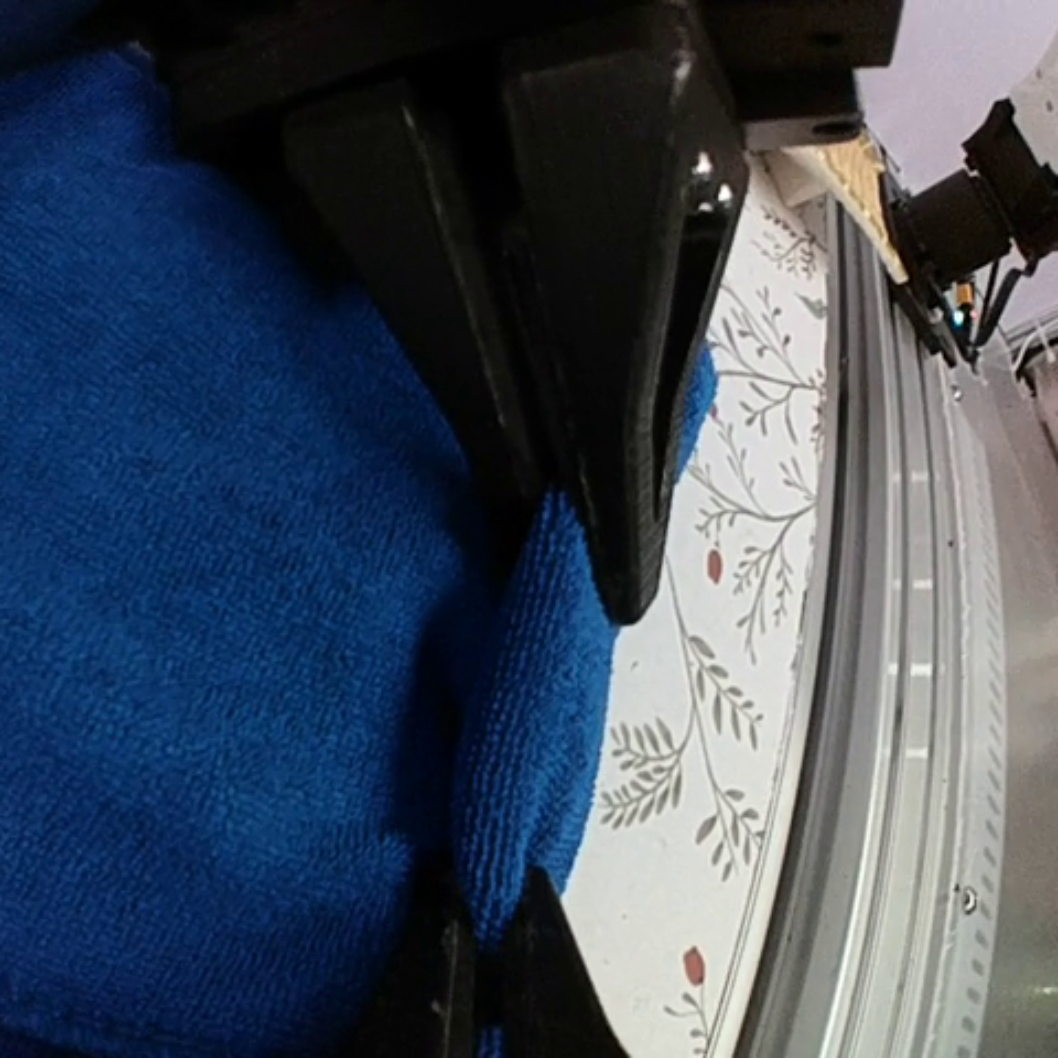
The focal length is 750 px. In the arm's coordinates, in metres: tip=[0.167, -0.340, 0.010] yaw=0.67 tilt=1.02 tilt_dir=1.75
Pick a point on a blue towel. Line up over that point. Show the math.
Blue towel: at (146, 605)
Where the gripper would land: (486, 898)
Gap right in the picture ≈ -0.049 m
Gap up in the picture ≈ 0.032 m
Picture right, in the arm's axes = (cos(yaw), sin(yaw)) = (cos(0.67), sin(0.67)) = (0.784, 0.621)
Picture up, in the arm's axes = (-sin(yaw), cos(yaw)) = (-0.621, 0.784)
Move = gap right * picture right + gap up * picture up = -0.049 * (0.784, 0.621) + 0.032 * (-0.621, 0.784) = (-0.058, -0.005) m
Target = tip + move = (0.167, -0.340) + (-0.058, -0.005) = (0.109, -0.345) m
Length of the move = sqrt((-0.058)^2 + (-0.005)^2) = 0.058 m
Lined up before moving (within 0.02 m)? 0.058 >= 0.02, so no
